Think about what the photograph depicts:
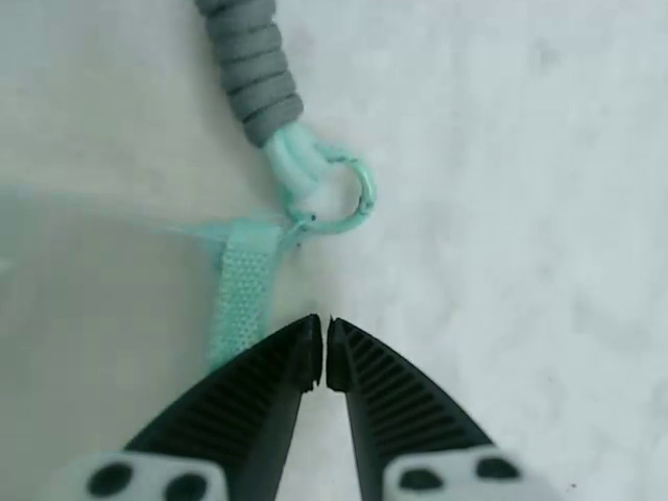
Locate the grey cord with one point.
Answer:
(251, 64)

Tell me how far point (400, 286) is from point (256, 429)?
91mm

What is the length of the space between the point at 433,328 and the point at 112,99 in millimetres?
130

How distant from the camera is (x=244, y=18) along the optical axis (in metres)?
0.125

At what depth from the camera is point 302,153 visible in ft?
0.451

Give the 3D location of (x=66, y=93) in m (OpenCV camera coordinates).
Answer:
(-0.082, -0.046, 0.138)

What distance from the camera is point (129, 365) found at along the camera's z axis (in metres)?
0.144

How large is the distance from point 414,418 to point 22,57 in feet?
0.476

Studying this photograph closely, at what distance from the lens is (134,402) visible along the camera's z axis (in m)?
0.148

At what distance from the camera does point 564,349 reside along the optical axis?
0.182m

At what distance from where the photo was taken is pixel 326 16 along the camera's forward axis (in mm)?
147

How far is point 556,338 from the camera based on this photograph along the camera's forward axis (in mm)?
181

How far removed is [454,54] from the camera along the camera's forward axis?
154 mm

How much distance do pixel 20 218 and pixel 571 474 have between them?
220mm

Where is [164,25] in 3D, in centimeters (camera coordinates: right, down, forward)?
(-5.3, -6.5, 13.7)
